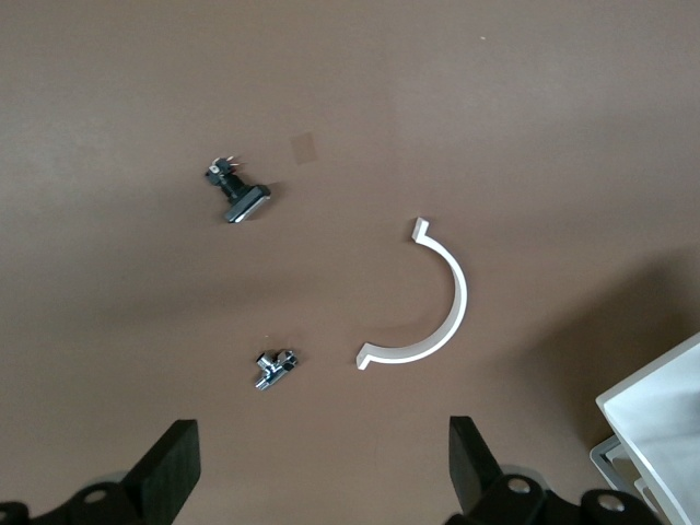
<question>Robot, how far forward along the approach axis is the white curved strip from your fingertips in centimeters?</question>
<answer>34.8</answer>
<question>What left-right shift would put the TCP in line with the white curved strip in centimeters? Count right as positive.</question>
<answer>3.0</answer>
